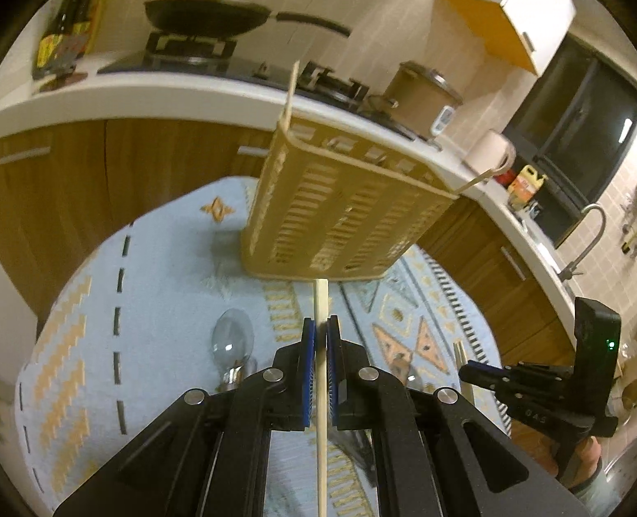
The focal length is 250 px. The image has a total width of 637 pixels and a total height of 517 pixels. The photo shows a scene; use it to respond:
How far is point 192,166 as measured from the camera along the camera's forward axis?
0.36 m

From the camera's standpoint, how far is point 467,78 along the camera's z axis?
924mm

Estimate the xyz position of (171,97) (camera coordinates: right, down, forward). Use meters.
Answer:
(-0.195, -0.214, 0.243)

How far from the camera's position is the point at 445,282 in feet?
1.25

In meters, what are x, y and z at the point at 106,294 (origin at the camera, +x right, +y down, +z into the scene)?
(-0.186, 0.030, 0.163)

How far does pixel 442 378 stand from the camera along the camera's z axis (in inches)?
9.96

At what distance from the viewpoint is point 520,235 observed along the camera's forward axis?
0.63m

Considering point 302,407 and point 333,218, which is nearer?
point 302,407

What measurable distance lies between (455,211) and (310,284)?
75.8 cm

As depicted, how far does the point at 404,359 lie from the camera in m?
0.25

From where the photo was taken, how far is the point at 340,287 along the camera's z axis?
0.28 m

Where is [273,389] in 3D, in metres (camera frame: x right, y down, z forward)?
(-0.015, 0.043, 0.074)

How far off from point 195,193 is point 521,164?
1.57 m

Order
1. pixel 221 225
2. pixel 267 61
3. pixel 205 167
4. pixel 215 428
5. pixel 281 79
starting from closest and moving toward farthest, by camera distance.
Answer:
pixel 215 428 < pixel 221 225 < pixel 205 167 < pixel 281 79 < pixel 267 61

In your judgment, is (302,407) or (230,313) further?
(230,313)

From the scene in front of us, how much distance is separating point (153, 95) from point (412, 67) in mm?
795

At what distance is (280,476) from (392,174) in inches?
9.56

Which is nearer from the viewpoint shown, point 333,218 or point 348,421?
point 348,421

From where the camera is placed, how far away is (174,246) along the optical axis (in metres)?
0.22

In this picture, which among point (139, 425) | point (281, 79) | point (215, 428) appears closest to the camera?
point (215, 428)

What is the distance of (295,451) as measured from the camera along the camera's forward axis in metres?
0.15

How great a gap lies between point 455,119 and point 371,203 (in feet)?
4.39

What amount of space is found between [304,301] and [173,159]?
304 millimetres
